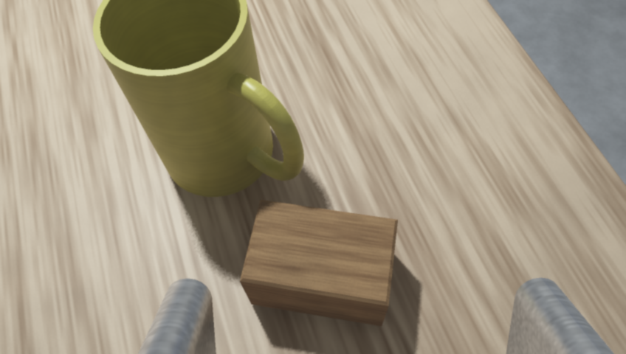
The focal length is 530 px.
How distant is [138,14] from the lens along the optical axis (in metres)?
0.256

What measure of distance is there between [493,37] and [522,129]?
7.6cm

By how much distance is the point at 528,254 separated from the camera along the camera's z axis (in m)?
0.286

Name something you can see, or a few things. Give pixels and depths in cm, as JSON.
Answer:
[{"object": "mug", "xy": [200, 94], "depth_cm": 22.9}, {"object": "block", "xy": [320, 262], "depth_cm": 24.4}]

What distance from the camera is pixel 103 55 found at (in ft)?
0.723

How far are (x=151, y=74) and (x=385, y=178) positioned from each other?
5.99 inches

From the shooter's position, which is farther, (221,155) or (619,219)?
(619,219)

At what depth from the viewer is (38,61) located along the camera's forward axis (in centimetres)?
36.6

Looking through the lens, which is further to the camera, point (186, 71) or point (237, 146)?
point (237, 146)

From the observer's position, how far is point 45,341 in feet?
0.896

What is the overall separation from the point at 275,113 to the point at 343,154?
0.328 feet

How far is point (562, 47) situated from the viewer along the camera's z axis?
1.141 meters

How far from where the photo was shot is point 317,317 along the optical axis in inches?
10.79

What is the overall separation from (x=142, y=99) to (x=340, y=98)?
0.474ft

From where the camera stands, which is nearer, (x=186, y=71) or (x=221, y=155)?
(x=186, y=71)

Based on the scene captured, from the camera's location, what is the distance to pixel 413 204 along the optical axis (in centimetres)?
30.3

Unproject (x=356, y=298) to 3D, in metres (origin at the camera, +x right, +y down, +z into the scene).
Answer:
(0.019, 0.054, 0.236)

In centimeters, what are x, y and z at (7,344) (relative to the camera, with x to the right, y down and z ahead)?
(-15.8, 8.7, 27.3)
